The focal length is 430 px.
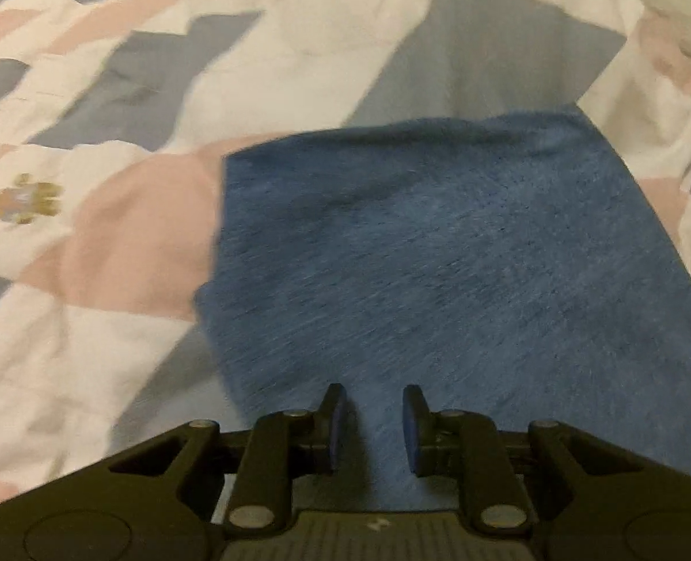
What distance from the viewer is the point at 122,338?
19.4 centimetres

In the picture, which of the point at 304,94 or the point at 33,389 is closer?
the point at 33,389

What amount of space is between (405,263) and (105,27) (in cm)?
35.5

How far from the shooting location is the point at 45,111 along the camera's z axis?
253 millimetres

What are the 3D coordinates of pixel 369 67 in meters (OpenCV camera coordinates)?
(0.012, -0.120, 0.222)

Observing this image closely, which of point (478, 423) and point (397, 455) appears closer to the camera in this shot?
point (478, 423)

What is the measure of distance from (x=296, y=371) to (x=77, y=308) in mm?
137

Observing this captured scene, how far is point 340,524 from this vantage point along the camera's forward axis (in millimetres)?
59

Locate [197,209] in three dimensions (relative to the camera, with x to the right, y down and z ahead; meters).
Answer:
(-0.081, -0.039, 0.223)

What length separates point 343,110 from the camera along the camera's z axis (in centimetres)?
22.2

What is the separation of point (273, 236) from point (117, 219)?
123 mm

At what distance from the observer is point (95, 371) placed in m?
0.18

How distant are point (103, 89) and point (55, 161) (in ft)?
0.24

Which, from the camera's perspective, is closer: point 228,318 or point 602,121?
point 228,318

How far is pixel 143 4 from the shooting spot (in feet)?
0.98

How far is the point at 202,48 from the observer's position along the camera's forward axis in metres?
0.27

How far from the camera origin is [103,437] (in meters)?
0.17
